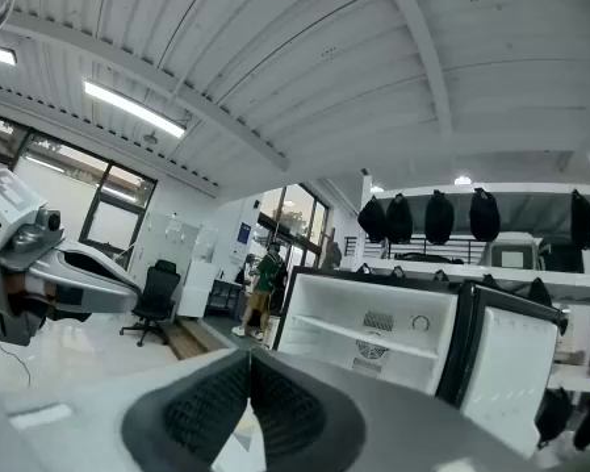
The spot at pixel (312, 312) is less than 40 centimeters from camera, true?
Nope
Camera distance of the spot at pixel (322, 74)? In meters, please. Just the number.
1.455
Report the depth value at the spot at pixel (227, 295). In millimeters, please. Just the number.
3844
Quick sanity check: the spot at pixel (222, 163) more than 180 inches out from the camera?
Nope
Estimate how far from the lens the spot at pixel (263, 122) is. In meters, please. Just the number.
2.110
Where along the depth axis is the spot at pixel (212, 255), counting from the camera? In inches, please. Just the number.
141.9
